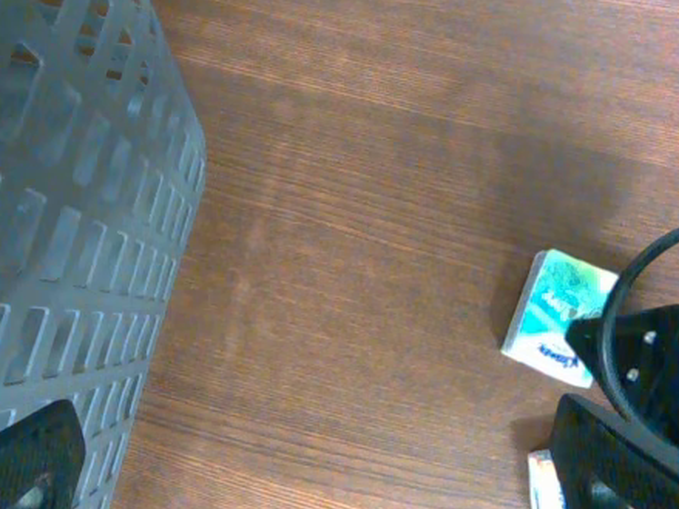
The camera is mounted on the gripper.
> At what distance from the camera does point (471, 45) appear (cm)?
38.8 centimetres
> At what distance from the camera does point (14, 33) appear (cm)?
12.7 centimetres
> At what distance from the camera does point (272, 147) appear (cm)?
37.9 centimetres
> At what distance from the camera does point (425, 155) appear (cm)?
37.3 centimetres
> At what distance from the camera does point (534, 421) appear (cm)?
33.8 centimetres
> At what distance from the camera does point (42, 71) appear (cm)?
14.3 centimetres
